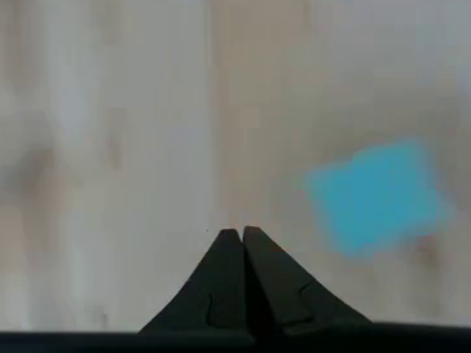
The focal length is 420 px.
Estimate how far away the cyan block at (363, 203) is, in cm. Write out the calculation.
True span ~ 4.3 cm
Opposite edges: (323, 220), (436, 175)
Apparent span = sqrt((436 - 323)**2 + (220 - 175)**2) = 122 px
Depth = focal length * true span / apparent span = 420 * 4.3 / 122 = 14.8 cm
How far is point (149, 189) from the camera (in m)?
0.208
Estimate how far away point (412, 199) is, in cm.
15.2
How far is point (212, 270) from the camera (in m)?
0.079
